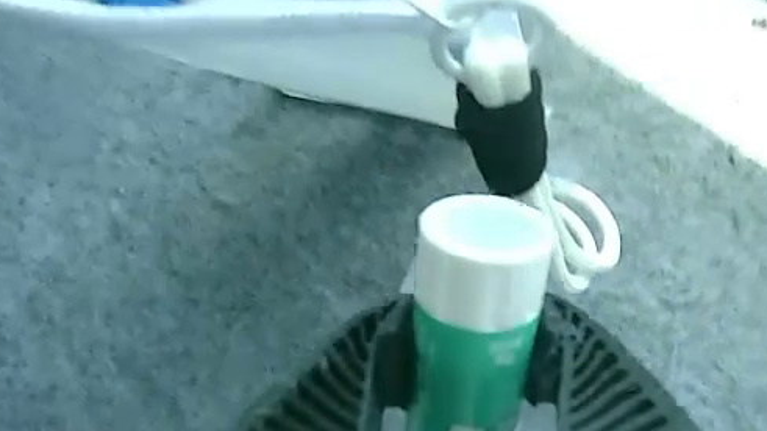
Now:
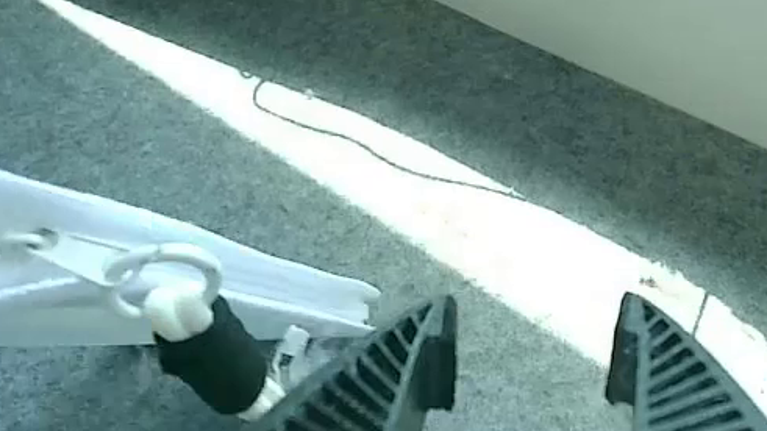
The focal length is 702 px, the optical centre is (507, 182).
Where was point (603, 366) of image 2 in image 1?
[704, 106]
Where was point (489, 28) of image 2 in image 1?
out of view
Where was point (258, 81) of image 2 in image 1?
out of view
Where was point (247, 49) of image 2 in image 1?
out of view
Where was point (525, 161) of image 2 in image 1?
out of view
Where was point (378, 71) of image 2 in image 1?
out of view
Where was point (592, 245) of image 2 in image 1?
out of view
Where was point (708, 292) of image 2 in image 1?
out of view
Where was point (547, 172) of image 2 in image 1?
out of view
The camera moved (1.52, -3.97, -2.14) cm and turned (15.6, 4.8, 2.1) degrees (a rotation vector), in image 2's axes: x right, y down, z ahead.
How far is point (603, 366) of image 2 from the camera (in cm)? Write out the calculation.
Match in image 1: (704, 106)
Lens distortion: small
With the camera's turn undone = (704, 106) rotated by (-15.6, -4.8, -2.1) degrees = (643, 292)
Shift in y = 292 − 366 = -74 px
Pixels from centre = 292 − 182 = 110 px
Depth = (focal length × move down − pixels from centre × move ahead) ÷ shift = (702 × (-3.97) − 110 × (-2.14)) ÷ (-74) = (-2786.94 − (-235.4)) ÷ (-74) = -2551.54 ÷ (-74) = 34.5 cm
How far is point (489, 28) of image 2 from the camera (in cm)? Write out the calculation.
Match in image 1: out of view, so can't triangulate
Estimated depth ≈ 50.7 cm
